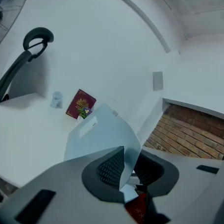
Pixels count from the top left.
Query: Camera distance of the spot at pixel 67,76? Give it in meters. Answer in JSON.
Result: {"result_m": 0.522}
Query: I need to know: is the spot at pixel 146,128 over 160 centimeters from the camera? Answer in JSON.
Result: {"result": false}
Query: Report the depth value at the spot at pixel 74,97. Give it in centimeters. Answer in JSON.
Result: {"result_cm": 54.4}
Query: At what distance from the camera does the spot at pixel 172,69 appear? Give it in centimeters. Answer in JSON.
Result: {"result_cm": 68.3}
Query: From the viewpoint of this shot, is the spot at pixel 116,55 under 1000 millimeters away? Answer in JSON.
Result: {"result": true}
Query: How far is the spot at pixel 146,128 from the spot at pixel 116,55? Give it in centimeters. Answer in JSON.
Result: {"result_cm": 80.1}
